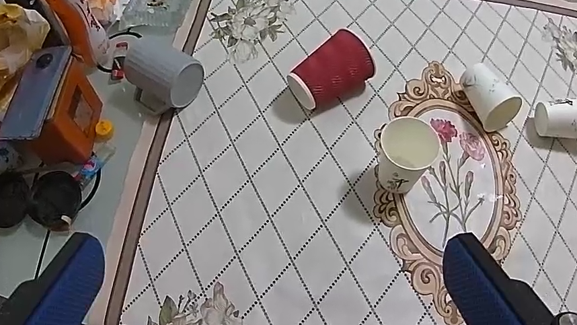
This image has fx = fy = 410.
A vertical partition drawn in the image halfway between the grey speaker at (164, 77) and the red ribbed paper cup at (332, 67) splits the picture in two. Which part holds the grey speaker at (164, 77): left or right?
Left.

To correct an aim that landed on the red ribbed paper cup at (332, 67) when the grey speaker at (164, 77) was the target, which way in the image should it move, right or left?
Left.

